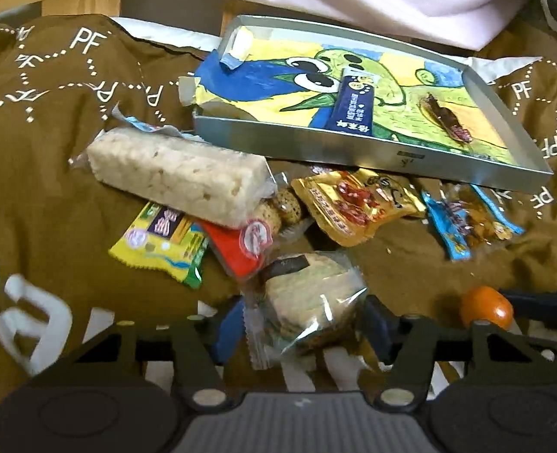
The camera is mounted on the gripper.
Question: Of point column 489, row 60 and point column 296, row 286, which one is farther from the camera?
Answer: point column 489, row 60

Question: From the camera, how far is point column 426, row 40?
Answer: approx. 40.9cm

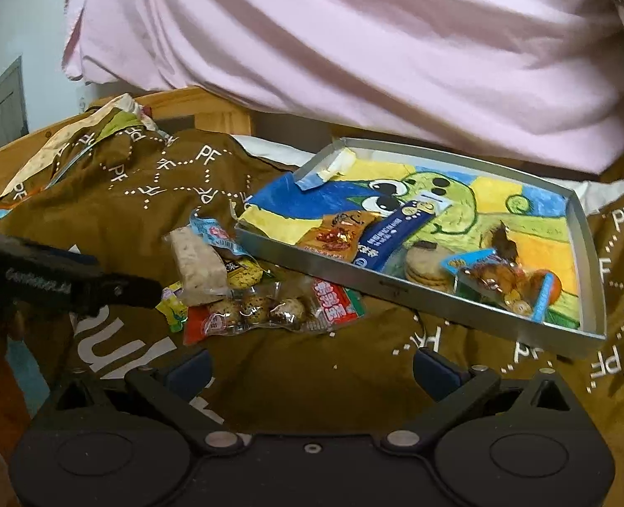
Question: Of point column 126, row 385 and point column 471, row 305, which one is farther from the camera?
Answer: point column 471, row 305

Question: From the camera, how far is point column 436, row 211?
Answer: approx. 32.7cm

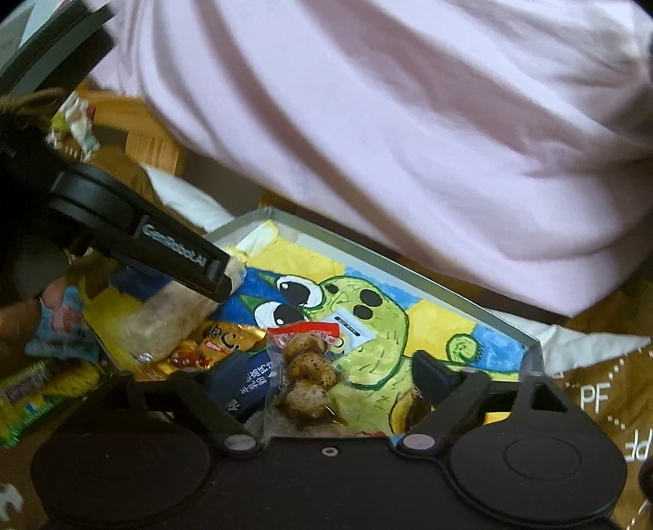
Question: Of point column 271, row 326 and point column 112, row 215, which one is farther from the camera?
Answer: point column 271, row 326

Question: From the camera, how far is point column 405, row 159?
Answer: approx. 30.5cm

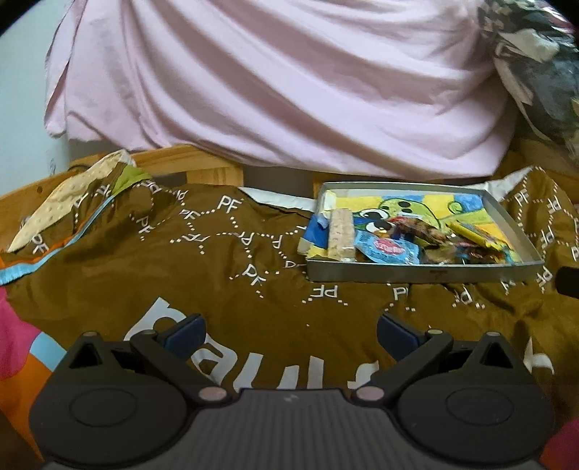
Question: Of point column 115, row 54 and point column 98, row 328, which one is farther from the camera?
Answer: point column 115, row 54

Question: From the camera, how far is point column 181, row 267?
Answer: approx. 28.6cm

